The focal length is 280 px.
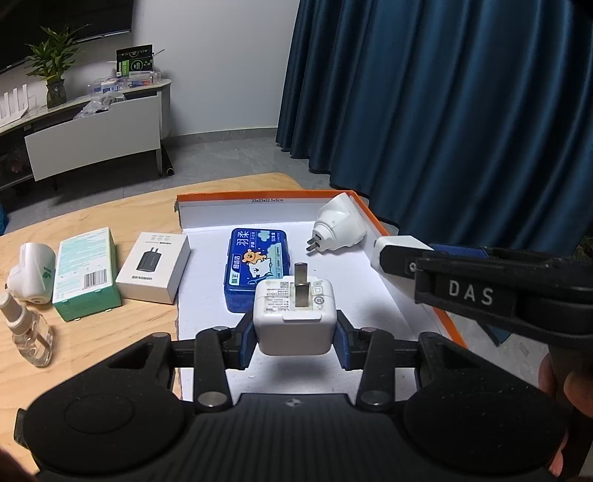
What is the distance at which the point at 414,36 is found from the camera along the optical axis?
73.5 cm

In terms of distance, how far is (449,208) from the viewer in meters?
0.89

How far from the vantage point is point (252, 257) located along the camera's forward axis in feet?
0.83

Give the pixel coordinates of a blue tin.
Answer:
(258, 273)

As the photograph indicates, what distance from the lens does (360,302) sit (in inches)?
10.96

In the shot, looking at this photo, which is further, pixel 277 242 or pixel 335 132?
pixel 335 132

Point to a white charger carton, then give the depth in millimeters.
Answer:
(154, 267), 239 millimeters

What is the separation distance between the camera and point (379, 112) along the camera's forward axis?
102.1cm

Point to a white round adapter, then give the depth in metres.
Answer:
[339, 226], 0.311 metres

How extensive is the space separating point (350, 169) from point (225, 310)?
3.661 ft

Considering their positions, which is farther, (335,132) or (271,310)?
(335,132)

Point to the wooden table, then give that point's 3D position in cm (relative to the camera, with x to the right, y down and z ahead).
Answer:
(111, 341), at (-16.9, 7.8, 20.2)

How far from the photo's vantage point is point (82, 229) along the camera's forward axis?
0.30 meters

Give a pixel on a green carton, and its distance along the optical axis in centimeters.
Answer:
[85, 273], 21.3 centimeters

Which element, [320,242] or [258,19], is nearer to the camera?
[320,242]

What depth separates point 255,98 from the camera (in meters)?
1.48

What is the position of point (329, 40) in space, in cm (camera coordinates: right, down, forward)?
(15.6, -106.9, 107.7)

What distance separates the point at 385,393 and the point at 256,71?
172.3 cm

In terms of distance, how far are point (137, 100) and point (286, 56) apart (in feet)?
3.18

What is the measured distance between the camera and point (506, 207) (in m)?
0.69

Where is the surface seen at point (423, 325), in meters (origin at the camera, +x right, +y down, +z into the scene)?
(0.118, 0.066, 0.237)

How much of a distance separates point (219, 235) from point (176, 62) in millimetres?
1389

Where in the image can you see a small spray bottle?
(26,330)
